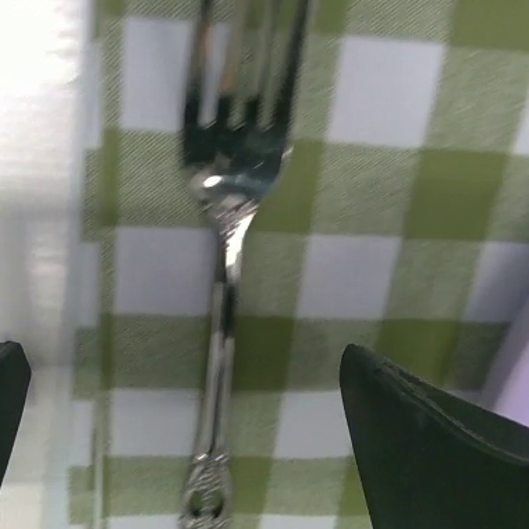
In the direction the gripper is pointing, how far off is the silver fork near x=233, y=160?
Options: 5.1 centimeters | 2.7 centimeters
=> 2.7 centimeters
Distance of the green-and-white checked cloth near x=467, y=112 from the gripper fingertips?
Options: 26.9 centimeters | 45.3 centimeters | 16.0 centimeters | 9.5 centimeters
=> 9.5 centimeters
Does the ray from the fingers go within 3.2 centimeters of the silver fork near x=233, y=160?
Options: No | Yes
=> No
